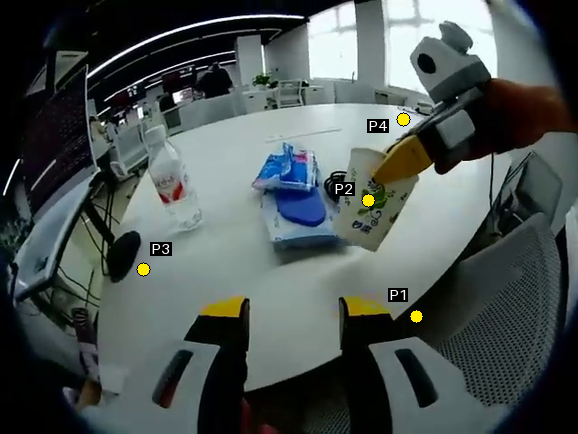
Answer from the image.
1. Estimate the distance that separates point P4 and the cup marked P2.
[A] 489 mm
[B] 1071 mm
[B]
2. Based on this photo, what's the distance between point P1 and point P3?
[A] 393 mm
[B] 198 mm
[A]
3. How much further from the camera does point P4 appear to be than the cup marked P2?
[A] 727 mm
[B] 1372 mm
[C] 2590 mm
[A]
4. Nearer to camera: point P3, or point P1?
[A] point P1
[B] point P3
[A]
